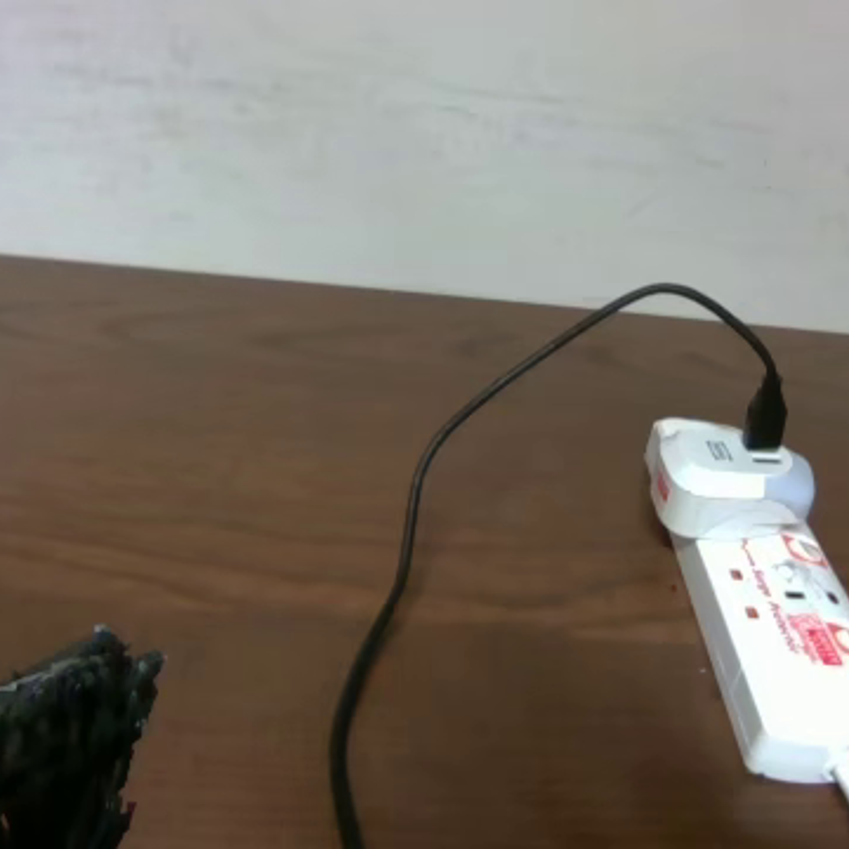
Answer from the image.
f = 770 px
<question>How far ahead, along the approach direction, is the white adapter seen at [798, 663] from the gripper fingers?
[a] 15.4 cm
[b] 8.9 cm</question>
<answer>[a]</answer>
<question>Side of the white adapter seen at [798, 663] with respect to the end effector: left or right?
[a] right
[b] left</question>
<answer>[a]</answer>
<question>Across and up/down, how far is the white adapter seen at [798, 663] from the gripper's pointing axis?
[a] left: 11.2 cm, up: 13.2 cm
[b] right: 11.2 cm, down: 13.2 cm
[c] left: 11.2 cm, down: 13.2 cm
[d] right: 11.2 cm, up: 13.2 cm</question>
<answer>[b]</answer>
